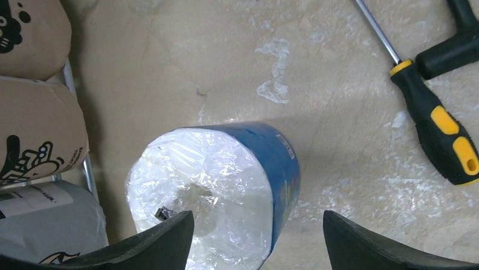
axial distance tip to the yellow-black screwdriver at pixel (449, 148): 2.0 inches.
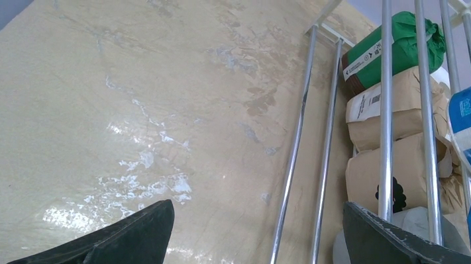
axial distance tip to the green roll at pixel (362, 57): 13.6 inches.
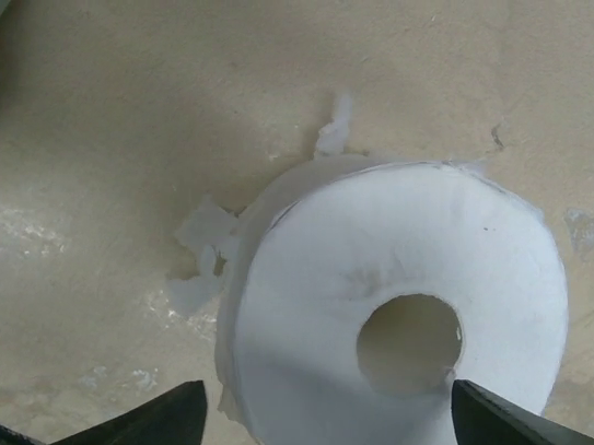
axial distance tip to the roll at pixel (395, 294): 0.6 inches.
